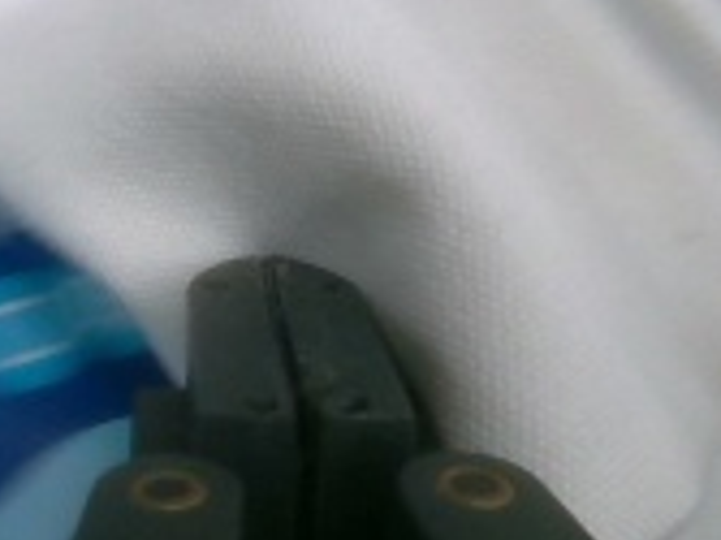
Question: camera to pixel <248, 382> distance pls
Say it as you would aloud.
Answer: Eight centimetres

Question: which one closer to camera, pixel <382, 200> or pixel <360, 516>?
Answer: Pixel <360, 516>

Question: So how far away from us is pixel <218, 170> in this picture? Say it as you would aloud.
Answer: Ten centimetres

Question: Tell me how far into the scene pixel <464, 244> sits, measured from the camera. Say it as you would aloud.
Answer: Ten centimetres

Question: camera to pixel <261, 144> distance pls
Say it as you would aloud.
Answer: Ten centimetres

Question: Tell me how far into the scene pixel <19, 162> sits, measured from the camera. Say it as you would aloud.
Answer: Nine centimetres

